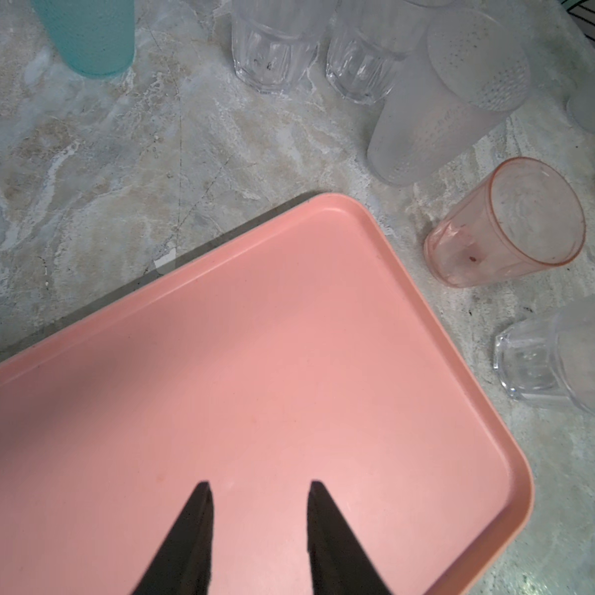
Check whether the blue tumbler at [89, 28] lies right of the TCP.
no
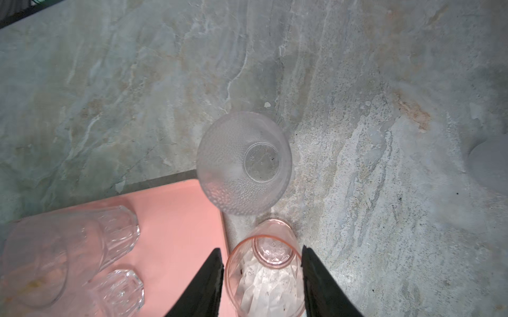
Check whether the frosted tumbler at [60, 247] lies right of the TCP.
no
